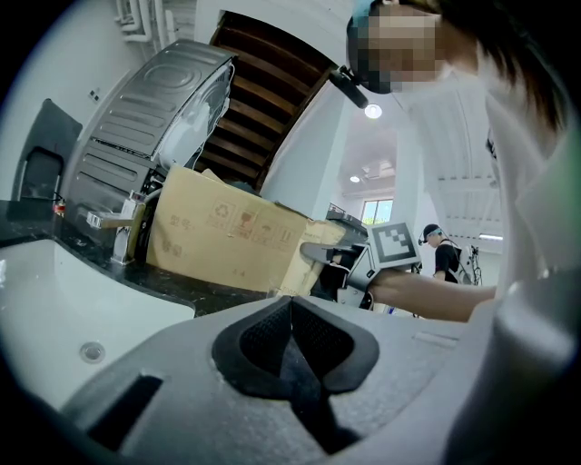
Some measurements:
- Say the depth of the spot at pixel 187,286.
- The spot at pixel 187,286 sits 10.8 inches from the camera.
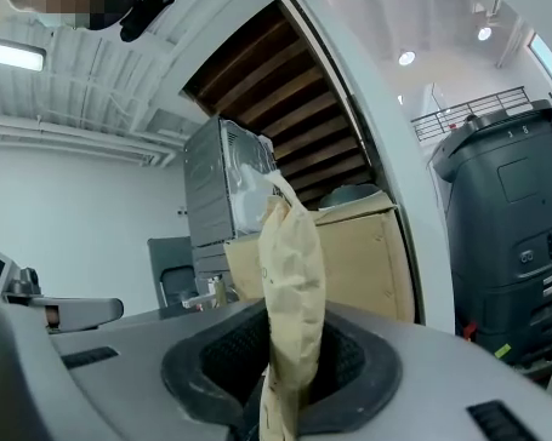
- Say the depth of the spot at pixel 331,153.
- The spot at pixel 331,153 sits 77.6 inches from the camera.
